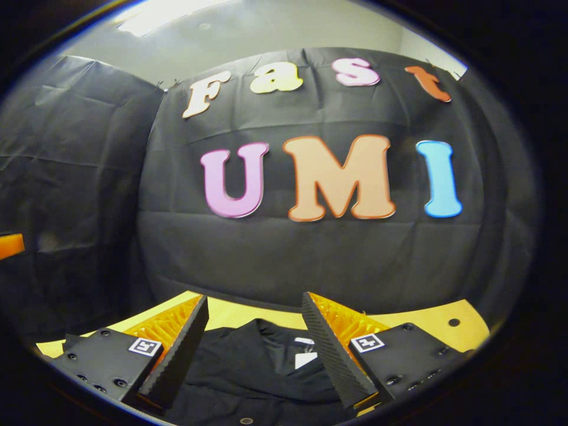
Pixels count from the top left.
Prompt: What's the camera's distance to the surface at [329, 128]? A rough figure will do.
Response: Approx. 25 in

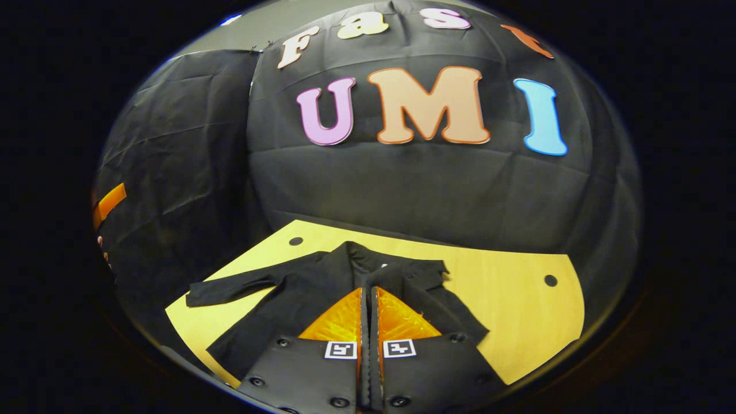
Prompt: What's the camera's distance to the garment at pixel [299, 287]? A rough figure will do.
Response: Approx. 17 in

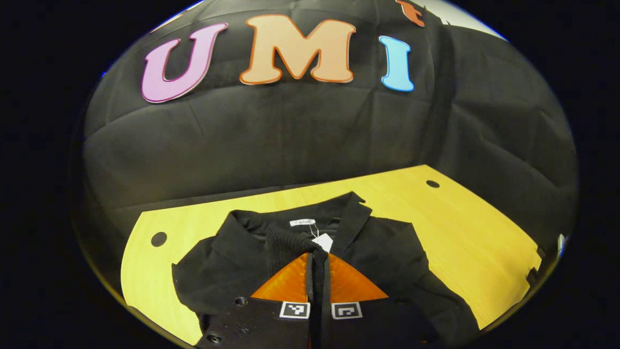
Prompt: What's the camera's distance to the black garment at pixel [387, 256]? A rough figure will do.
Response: Approx. 9 in

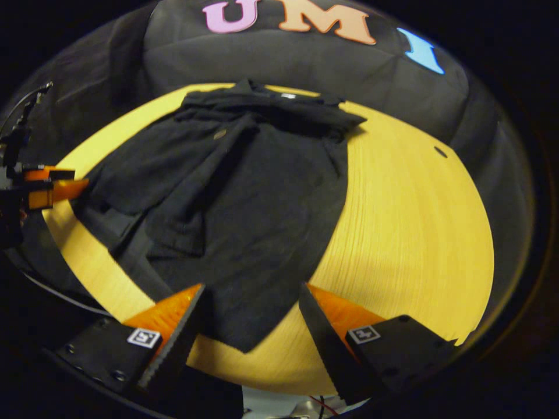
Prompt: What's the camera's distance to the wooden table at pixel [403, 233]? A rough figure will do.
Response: Approx. 8 in

